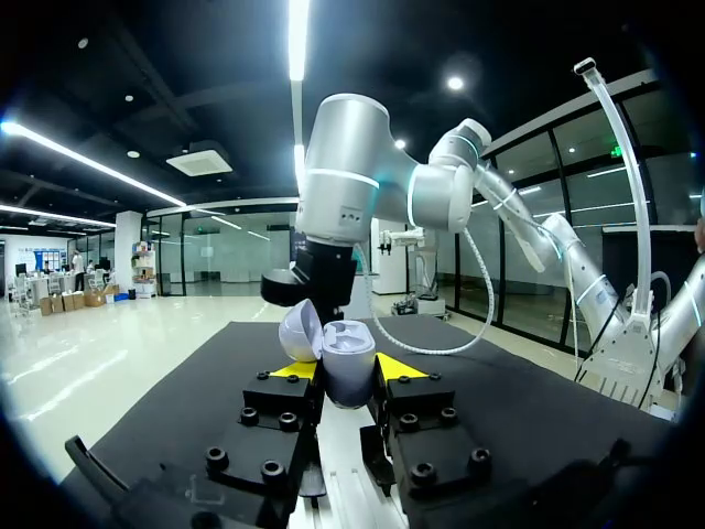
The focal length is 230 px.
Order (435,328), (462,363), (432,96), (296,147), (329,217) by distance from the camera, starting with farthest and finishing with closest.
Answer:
1. (296,147)
2. (432,96)
3. (435,328)
4. (462,363)
5. (329,217)

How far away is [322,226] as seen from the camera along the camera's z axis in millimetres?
249

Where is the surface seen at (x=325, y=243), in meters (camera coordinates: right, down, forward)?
(-0.035, -0.030, 0.267)

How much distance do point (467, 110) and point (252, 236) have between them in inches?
186.61

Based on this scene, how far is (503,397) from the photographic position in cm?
24.2

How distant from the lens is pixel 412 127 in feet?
8.839

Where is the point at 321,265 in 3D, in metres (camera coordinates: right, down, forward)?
(-0.040, -0.004, 0.270)

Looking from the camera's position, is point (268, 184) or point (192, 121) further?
point (268, 184)

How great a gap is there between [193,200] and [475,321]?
6171 millimetres

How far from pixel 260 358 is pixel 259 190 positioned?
5.081m

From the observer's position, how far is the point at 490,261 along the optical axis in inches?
110.78

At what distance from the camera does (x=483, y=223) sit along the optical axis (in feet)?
9.716

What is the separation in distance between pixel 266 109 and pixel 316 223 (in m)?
2.970

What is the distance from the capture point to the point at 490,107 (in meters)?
1.953

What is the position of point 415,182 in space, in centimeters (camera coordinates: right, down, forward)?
(8.5, -12.2, 30.6)

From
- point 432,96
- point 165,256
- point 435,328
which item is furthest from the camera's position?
point 165,256

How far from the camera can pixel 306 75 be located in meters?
1.733

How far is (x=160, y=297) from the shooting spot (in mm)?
4138

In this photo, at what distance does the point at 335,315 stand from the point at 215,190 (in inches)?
211.47

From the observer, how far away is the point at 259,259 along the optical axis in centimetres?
484.0

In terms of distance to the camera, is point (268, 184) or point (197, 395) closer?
point (197, 395)

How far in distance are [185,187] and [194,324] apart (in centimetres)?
318.4

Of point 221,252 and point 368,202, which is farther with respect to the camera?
point 221,252
